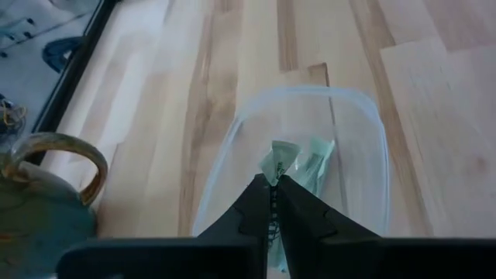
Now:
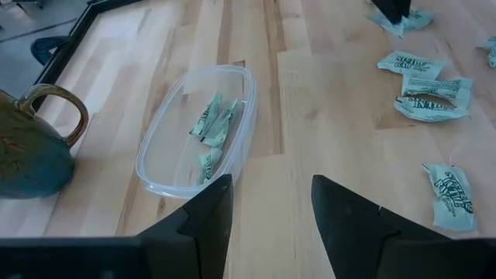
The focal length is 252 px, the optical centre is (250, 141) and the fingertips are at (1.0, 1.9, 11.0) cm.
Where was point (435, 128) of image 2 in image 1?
out of view
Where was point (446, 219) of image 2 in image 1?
out of view
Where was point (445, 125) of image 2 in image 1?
out of view
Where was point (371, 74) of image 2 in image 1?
out of view
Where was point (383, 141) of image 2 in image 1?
out of view
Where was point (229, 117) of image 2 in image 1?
[322, 167]
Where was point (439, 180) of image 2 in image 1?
out of view
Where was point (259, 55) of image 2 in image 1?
[349, 53]
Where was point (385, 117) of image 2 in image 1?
out of view
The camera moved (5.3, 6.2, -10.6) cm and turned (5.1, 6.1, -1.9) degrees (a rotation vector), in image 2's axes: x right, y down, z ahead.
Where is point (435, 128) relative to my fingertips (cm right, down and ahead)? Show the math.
Same point in image 1: out of view, so can't triangulate
Estimated depth ≈ 22.2 cm
Right of the camera ≈ 16.5 cm
Down from the camera ≈ -1.2 cm
Offset = (right, down, depth) - fingertips = (16.5, -1.2, 22.2) - (1.0, 1.9, 11.0) = (15.5, -3.1, 11.2) cm
Between the fingers? no
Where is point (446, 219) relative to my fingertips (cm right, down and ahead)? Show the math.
Same point in image 1: out of view, so can't triangulate
Estimated depth ≈ 17.4 cm
Right of the camera ≈ 13.7 cm
Down from the camera ≈ 5.4 cm
Offset = (right, down, depth) - fingertips = (13.7, 5.4, 17.4) - (1.0, 1.9, 11.0) = (12.7, 3.5, 6.4) cm
Between the fingers? no
